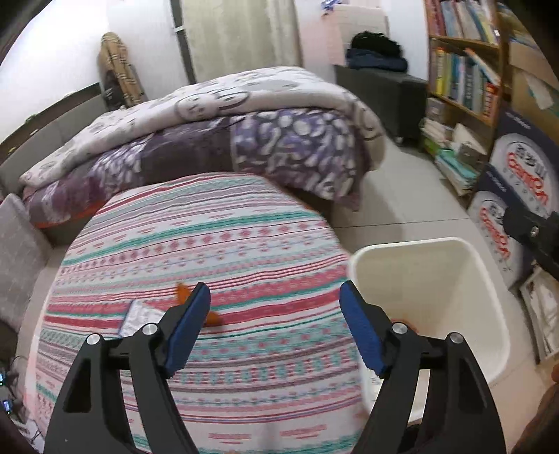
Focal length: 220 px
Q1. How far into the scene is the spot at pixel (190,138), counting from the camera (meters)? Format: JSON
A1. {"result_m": 0.448}

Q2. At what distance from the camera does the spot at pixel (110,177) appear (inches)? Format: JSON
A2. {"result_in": 19.4}

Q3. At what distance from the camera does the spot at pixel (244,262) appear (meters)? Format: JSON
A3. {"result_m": 0.276}

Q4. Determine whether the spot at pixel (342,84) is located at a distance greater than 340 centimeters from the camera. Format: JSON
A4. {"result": false}

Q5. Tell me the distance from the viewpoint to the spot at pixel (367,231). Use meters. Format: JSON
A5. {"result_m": 0.630}

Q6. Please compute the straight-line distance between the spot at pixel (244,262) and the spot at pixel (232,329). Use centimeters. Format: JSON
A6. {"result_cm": 9.1}

